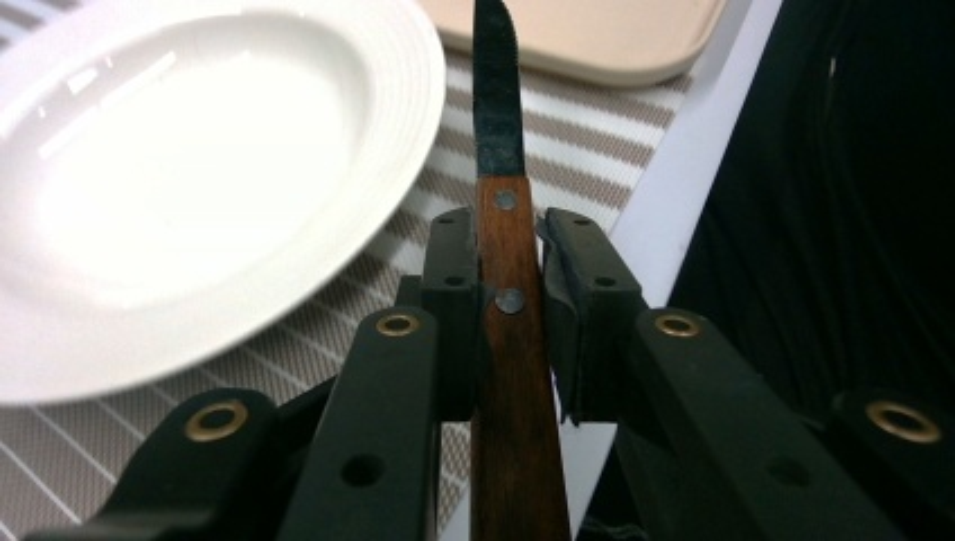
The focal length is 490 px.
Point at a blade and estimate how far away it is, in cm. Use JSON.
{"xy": [498, 129], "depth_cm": 13.1}
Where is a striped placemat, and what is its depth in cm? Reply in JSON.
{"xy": [595, 127], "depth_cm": 20.1}
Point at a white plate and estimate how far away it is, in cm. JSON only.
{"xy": [219, 125], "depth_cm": 21.8}
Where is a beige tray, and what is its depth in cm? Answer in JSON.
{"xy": [609, 41], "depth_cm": 22.3}
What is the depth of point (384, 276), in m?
0.173
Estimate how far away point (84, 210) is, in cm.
19.6
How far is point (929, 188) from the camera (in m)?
0.180
